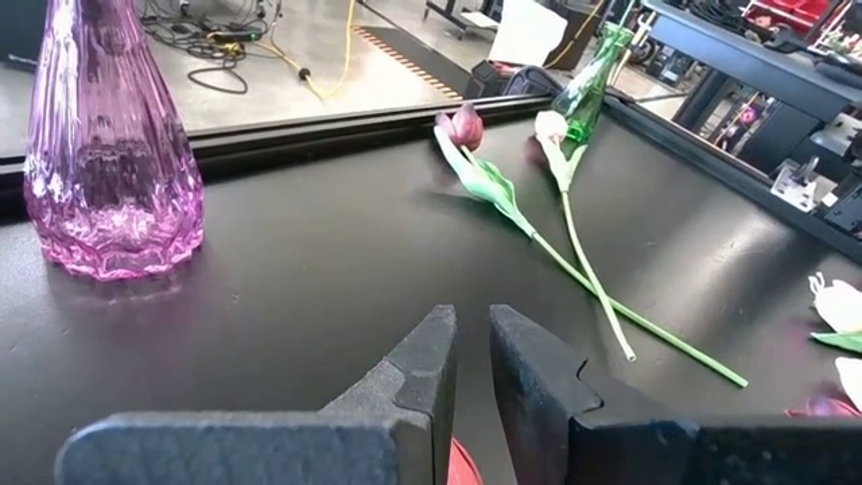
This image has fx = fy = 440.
**Question:** If this photo were flipped top-to-bottom, would the purple vase appear to the right or left of the leaf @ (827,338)?
Options: right | left
**Answer:** left

**Question:** If the image were rotated by four quarter turns, would the leaf sit on the right or left?
Options: right | left
**Answer:** right

**Question:** In the camera view, which side of the purple vase, right or left, faces away from the gripper?
Options: right | left
**Answer:** left

